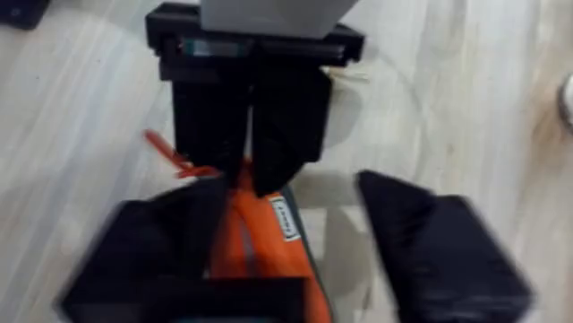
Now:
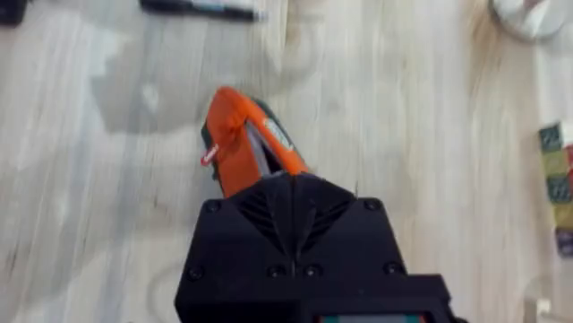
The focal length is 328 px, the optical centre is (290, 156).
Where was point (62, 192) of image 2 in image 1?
[29, 230]
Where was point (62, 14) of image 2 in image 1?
[81, 26]
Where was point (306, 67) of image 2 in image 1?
[338, 134]
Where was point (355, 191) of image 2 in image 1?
[369, 293]
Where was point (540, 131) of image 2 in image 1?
out of view
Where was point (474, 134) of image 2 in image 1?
[521, 249]
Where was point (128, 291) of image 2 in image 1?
out of view
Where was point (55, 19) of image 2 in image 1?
[72, 30]
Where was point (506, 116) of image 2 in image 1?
[561, 234]
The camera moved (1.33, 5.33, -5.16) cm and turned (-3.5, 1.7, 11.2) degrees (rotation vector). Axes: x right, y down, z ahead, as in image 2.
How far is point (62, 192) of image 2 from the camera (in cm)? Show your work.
Match in image 1: (29, 230)
Lens distortion: small
Corrected for the turn = (29, 230) rotated by (3.5, -1.7, -11.2) degrees = (35, 261)
Disparity in y = 261 - 192 = 69 px
Pixels from centre = 261 - 156 = 105 px
Depth = (focal length * move down - pixels from centre * move ahead) / disparity = (328 * 5.33 - 105 * (-5.16)) / 69 = (1748.24 - (-541.8)) / 69 = 2290.04 / 69 = 33.2 cm
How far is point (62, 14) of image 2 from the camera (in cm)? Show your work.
Match in image 1: (81, 26)
Lens distortion: small
Corrected for the turn = (81, 26) rotated by (3.5, -1.7, -11.2) degrees = (38, 46)
Disparity in y = 46 - 14 = 32 px
Pixels from centre = 46 - 156 = -110 px
Depth = (focal length * move down - pixels from centre * move ahead) / disparity = (328 * 5.33 - (-110) * (-5.16)) / 32 = (1748.24 - 567.6) / 32 = 1180.64 / 32 = 36.9 cm
